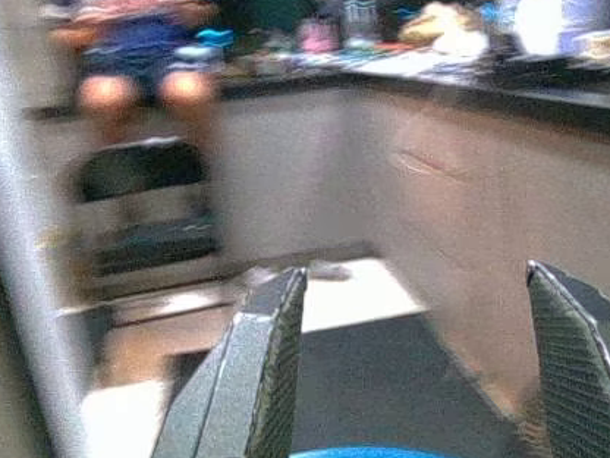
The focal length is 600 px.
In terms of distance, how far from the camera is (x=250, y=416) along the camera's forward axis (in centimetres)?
7.3

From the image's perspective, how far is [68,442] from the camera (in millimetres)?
1090

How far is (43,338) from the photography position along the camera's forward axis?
1057 millimetres

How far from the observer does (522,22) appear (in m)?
1.539

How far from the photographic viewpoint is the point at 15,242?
101.1 centimetres

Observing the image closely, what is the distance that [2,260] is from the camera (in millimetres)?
968

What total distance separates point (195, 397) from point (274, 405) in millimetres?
11

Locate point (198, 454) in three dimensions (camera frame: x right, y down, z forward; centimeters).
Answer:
(-1.2, 2.5, 6.9)

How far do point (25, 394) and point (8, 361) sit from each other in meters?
0.066

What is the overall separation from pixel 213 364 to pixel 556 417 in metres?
0.050

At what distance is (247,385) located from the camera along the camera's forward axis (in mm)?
76

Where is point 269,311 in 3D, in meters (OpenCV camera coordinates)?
(-0.005, 0.012, 0.087)

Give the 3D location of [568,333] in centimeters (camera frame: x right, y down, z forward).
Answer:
(3.9, 1.5, 8.7)

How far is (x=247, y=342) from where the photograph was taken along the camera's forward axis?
3.24 inches

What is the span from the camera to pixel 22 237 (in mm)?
1041
